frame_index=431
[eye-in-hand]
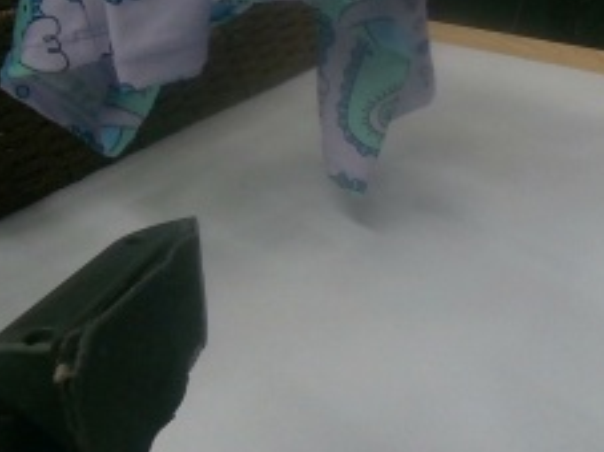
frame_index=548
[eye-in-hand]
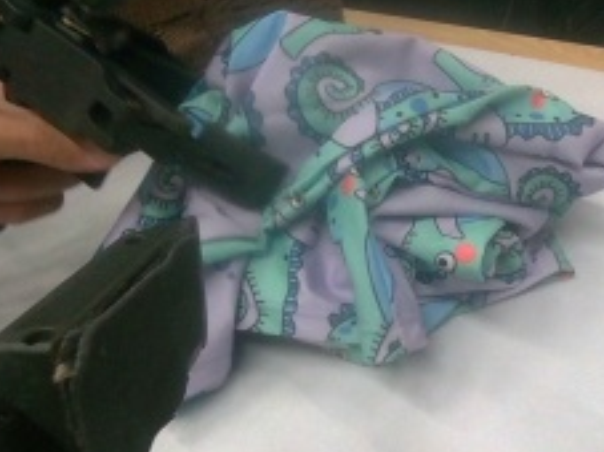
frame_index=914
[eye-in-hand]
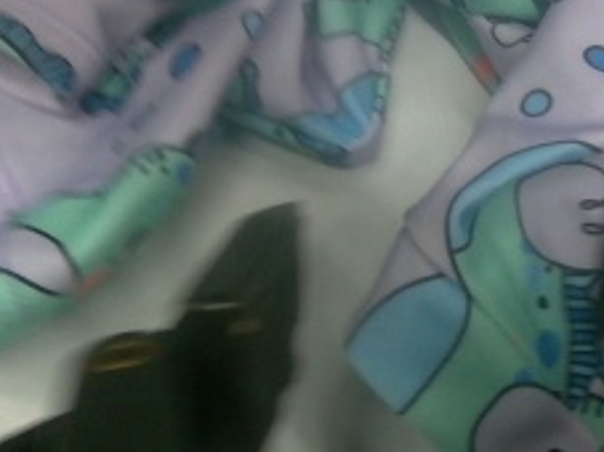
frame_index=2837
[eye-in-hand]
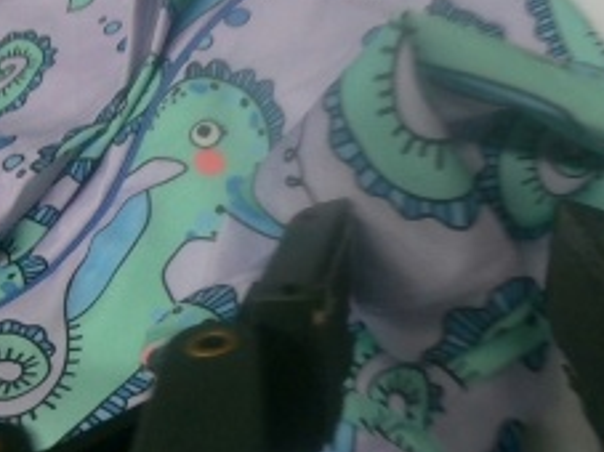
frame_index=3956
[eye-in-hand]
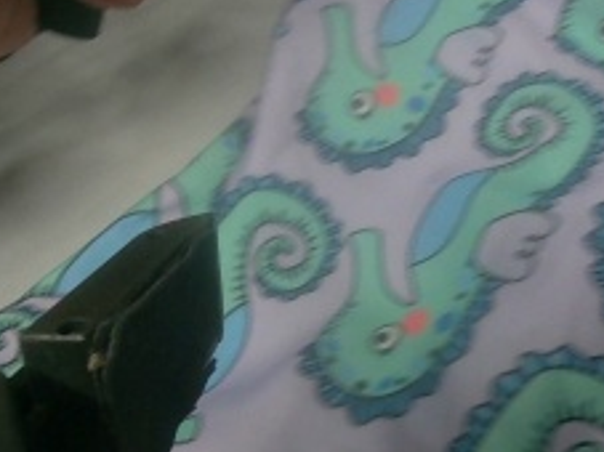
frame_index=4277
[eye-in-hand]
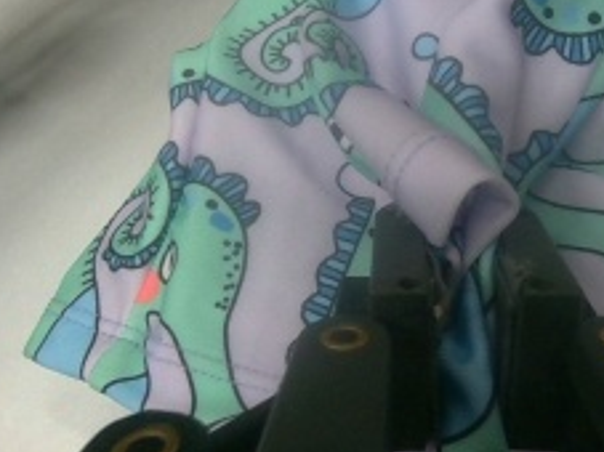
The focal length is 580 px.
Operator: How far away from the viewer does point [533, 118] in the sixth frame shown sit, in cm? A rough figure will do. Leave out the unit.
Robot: 9
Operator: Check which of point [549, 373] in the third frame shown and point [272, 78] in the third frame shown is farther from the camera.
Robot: point [272, 78] in the third frame shown
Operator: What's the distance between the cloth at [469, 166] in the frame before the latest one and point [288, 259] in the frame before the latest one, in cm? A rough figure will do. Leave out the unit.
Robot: 6
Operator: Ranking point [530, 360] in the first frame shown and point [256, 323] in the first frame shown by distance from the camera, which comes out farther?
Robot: point [256, 323] in the first frame shown
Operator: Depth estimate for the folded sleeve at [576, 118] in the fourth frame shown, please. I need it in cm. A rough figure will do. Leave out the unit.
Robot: 10
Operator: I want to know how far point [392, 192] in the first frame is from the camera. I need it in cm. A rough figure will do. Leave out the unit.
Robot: 35
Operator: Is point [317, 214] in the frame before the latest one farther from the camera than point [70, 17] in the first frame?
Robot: No
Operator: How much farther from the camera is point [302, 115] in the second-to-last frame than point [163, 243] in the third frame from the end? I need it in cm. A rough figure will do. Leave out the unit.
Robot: 4
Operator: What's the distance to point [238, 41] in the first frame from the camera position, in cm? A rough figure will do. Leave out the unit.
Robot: 47
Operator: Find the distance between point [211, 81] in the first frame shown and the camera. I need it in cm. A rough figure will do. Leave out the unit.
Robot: 47
